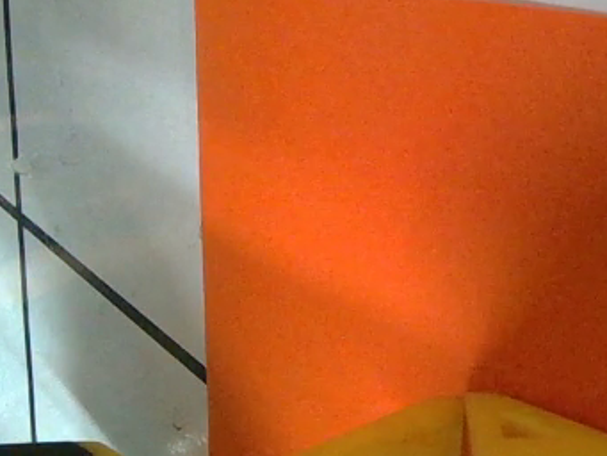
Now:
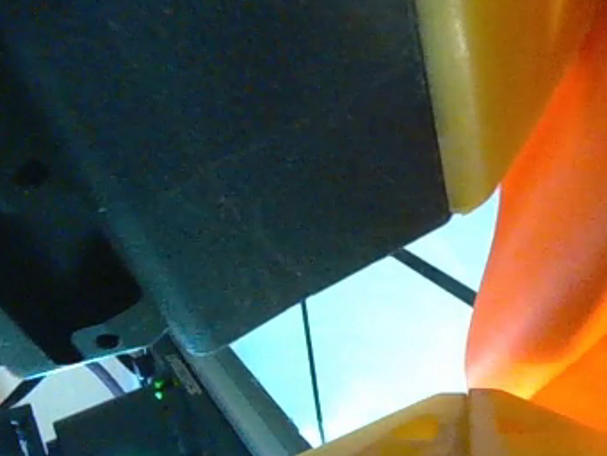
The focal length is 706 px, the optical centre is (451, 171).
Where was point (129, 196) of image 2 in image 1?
out of view
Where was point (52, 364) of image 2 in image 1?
out of view
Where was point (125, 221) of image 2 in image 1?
out of view
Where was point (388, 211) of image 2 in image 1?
moved
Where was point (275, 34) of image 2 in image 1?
out of view
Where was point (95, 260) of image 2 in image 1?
out of view
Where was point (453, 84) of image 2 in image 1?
out of view
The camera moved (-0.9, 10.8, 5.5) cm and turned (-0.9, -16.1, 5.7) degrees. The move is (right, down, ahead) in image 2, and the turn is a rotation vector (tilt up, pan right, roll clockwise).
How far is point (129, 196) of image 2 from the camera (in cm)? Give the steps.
Match in image 1: out of view, so can't triangulate
Depth ≈ 6.0 cm
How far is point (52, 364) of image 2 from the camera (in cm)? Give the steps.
Match in image 1: out of view, so can't triangulate
Depth ≈ 8.0 cm
